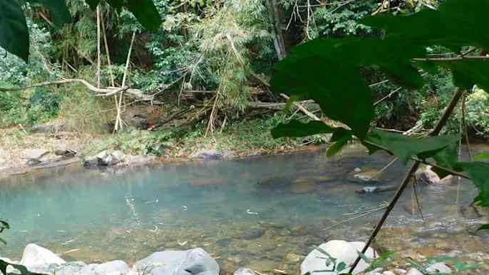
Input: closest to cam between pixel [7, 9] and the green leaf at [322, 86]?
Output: The green leaf at [322, 86] sits closer.
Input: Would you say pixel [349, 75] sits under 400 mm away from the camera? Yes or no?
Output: No
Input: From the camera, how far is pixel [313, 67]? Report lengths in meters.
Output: Close to 0.796 m.
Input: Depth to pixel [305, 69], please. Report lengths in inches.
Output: The camera is 31.4 in from pixel [305, 69].
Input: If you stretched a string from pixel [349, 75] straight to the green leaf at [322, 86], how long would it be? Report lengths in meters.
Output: Looks like 0.039 m.
